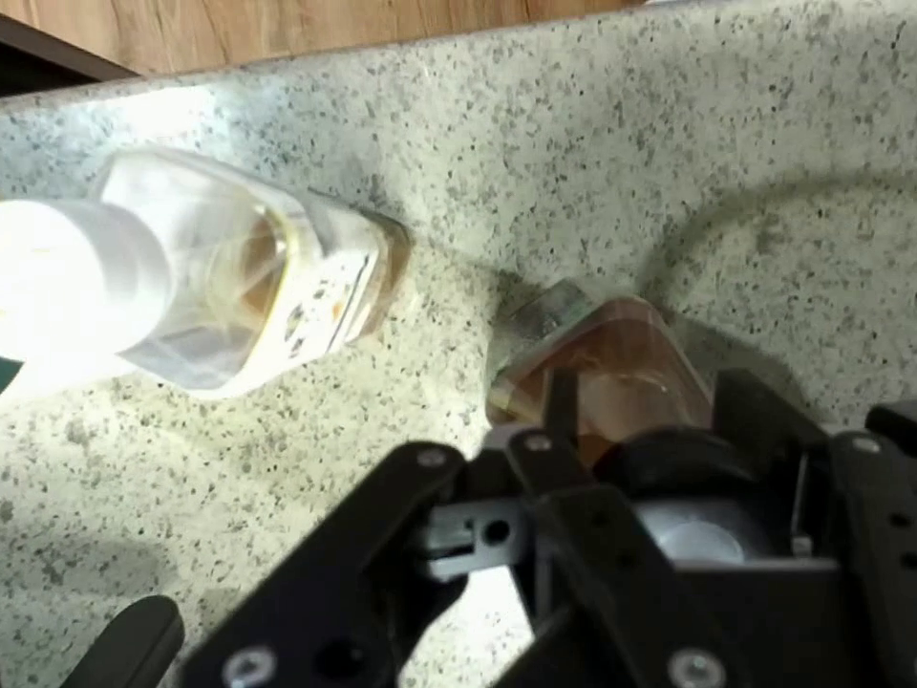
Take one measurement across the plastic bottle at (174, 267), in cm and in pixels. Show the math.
Physical size ~ 5.7 cm
Opposite edges: (153, 375), (196, 156)
Size in the image = sqrt((196 - 153)**2 + (375 - 156)**2) = 223 px
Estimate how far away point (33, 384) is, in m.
0.261
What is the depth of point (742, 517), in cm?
13.3
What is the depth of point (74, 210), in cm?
13.3
